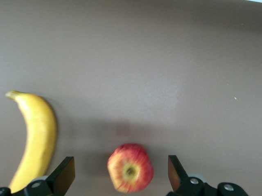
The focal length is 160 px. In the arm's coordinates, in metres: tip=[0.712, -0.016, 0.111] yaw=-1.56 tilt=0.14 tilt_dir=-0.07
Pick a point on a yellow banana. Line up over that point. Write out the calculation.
Yellow banana: pixel (39, 130)
Going straight down, the gripper lands at: (126, 137)
Offset right in the picture ≈ -0.140 m
Offset up in the picture ≈ 0.019 m
Picture right, in the arm's axes = (cos(yaw), sin(yaw)) = (cos(-1.56), sin(-1.56)) = (0.011, -1.000)
Picture up, in the arm's axes = (-sin(yaw), cos(yaw)) = (1.000, 0.011)
Move = offset right · picture right + offset up · picture up = -0.140 · (0.011, -1.000) + 0.019 · (1.000, 0.011) = (0.017, 0.140) m
Target = tip + move = (0.712, -0.016) + (0.017, 0.140) = (0.729, 0.124) m
Length of the move = √(0.017² + 0.140²) = 0.141 m
Lined up before moving (within 0.02 m)? 0.141 ≥ 0.02, so no
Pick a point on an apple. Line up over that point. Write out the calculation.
Apple: pixel (130, 168)
Going straight down, the gripper lands at: (126, 137)
Offset right in the picture ≈ 0.007 m
Offset up in the picture ≈ -0.039 m
Picture right, in the arm's axes = (cos(yaw), sin(yaw)) = (cos(-1.56), sin(-1.56)) = (0.011, -1.000)
Picture up, in the arm's axes = (-sin(yaw), cos(yaw)) = (1.000, 0.011)
Move = offset right · picture right + offset up · picture up = 0.007 · (0.011, -1.000) + (-0.039) · (1.000, 0.011) = (-0.039, -0.007) m
Target = tip + move = (0.712, -0.016) + (-0.039, -0.007) = (0.673, -0.023) m
Length of the move = √((-0.039)² + (-0.007)²) = 0.040 m
Lined up before moving (within 0.02 m)? 0.040 ≥ 0.02, so no
